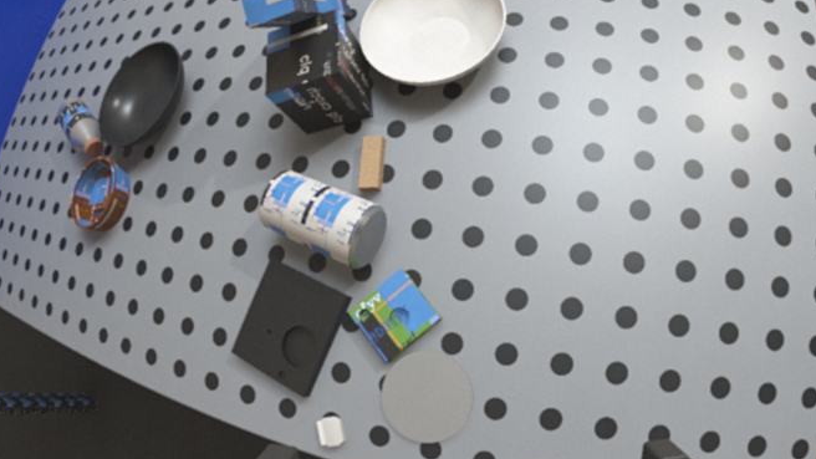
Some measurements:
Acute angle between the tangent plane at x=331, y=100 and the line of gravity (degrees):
0
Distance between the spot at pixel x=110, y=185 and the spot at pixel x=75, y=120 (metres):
0.134
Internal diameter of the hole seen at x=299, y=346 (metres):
0.043
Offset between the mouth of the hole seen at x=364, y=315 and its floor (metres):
0.011
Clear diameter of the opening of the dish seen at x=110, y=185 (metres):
0.100
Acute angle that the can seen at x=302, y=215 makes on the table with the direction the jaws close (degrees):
24
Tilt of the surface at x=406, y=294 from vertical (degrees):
90
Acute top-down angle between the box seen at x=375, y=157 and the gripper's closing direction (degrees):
88
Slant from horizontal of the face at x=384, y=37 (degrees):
35
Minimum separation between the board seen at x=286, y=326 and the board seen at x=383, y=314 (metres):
0.008
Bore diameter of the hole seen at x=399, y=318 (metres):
0.021
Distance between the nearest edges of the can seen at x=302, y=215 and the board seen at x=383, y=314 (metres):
0.025
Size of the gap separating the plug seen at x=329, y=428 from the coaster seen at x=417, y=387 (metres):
0.048
